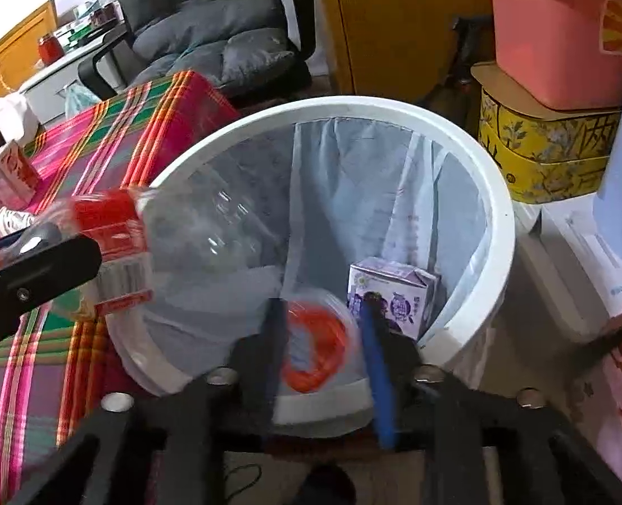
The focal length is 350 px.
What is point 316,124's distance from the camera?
272 mm

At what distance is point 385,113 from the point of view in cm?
24.0

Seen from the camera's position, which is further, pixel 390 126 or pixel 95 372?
pixel 390 126

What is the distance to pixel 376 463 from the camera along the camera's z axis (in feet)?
1.653

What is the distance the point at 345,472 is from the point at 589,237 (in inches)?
20.68

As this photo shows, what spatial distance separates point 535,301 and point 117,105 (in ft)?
2.191

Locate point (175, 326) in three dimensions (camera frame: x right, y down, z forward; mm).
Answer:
(-81, 45, 195)

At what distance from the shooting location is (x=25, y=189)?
298 millimetres

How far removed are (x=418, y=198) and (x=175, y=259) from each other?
0.190 meters

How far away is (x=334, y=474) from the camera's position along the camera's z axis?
19.41 inches

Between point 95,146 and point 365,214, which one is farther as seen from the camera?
point 95,146

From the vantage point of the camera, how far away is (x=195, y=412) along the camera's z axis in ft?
0.219

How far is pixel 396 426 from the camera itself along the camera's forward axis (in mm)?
69

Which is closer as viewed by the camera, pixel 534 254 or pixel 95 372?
pixel 95 372

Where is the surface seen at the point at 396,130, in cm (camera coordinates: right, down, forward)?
(6.4, -9.1, 24.3)

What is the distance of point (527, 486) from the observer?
0.045 m

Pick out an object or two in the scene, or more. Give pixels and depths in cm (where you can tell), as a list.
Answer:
- pink tub [558, 37]: 27.5 cm
- blurred red-and-clear snack cup [316, 346]
- bottle [193, 228]: 26.0 cm
- purple carton [395, 290]: 27.2 cm

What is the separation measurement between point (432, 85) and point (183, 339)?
1.856 feet
